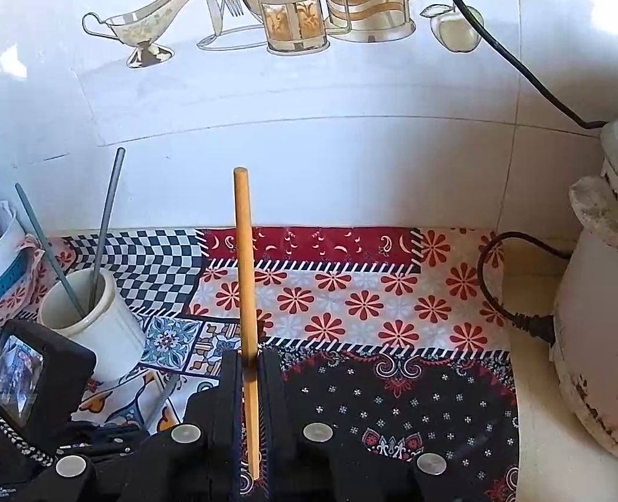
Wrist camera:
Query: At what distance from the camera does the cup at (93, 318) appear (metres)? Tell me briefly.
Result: Maybe 0.276 m.
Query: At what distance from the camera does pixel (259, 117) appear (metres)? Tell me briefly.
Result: Maybe 0.334 m.
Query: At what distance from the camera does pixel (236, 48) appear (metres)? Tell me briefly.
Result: Maybe 0.288 m.
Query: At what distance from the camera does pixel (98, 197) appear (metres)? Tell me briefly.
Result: Maybe 0.431 m.
